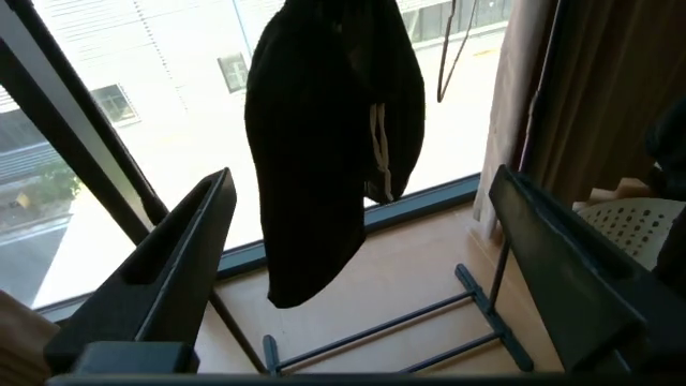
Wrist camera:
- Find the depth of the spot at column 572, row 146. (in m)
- 1.21 m.
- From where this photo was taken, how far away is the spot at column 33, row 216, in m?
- The depth is 1.18 m.
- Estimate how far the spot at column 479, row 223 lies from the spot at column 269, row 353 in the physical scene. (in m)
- Straight line: 0.99 m.
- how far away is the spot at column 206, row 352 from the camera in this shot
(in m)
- About 1.29 m from the camera.
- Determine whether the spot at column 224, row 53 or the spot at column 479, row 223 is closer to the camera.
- The closer one is the spot at column 224, row 53.
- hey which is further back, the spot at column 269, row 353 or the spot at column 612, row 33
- The spot at column 269, row 353, by depth.
